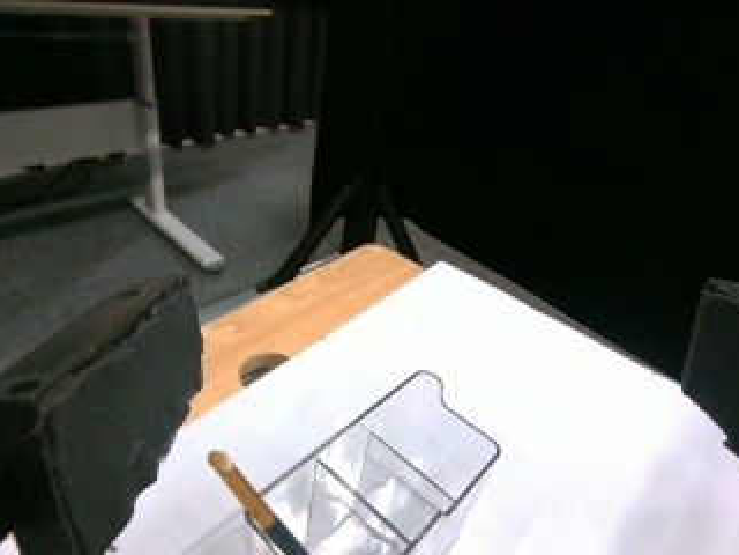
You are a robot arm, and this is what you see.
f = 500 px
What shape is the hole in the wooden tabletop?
Round
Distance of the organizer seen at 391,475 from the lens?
0.26 metres
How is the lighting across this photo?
The white surface in front is brightly lit, while the background is quite dark.
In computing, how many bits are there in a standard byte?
Eight bits
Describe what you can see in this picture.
A clear container with compartments sits on a white surface laid over a wooden tabletop, with a stick-like object poking up from it. Dark gripper fingers show at the left and right edges. Behind are another table with a pale leg, a grey floor and dark curtains.
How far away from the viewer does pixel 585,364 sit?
0.47 metres
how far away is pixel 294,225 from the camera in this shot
1.85 metres
